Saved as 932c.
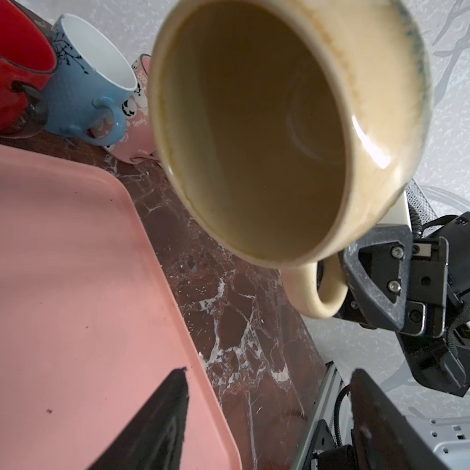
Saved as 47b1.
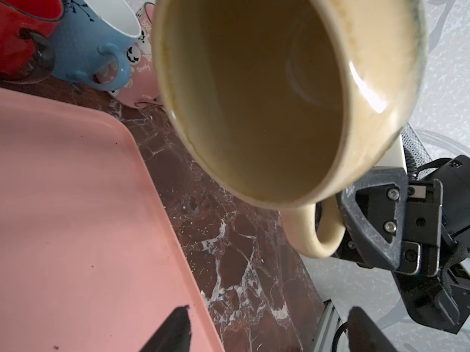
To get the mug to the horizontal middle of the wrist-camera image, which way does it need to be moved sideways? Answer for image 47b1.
right
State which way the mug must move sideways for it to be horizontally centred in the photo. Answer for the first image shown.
right
